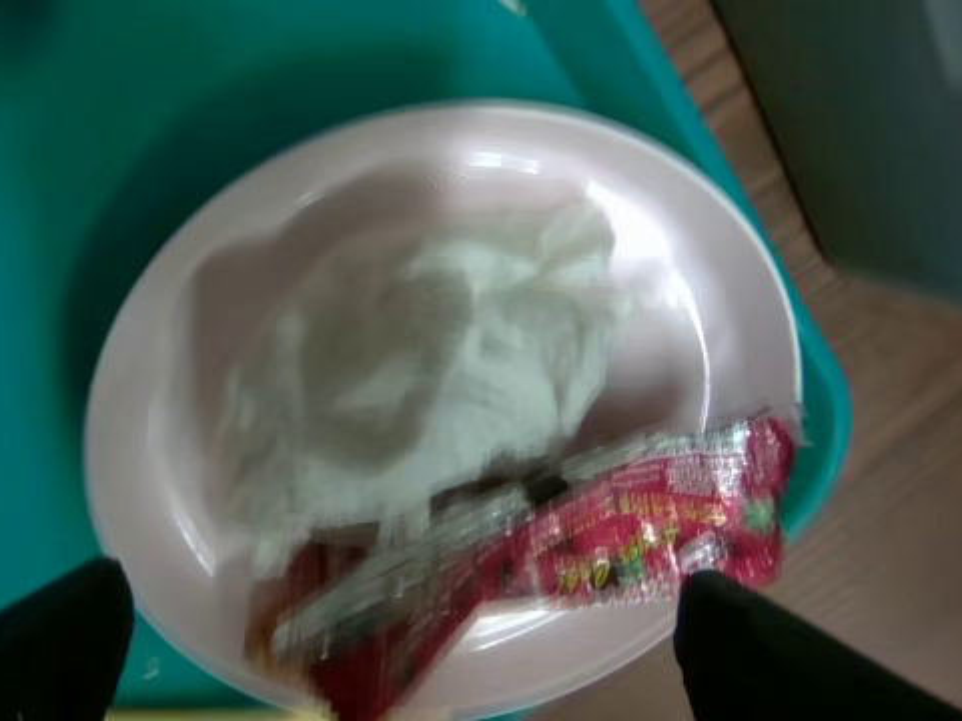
In image coordinates, the round white plate located at 165,481 lies on the following side of the gripper: left.
From the camera's view, the red-and-white wrapper located at 566,551 is located, with respect to the hand, on the right.
In image terms, the vertical direction the crumpled white napkin located at 425,381 must move to reach the red-and-white wrapper located at 566,551 is down.
The crumpled white napkin located at 425,381, compared to the round white plate located at 165,481, appears on the right side in the image.
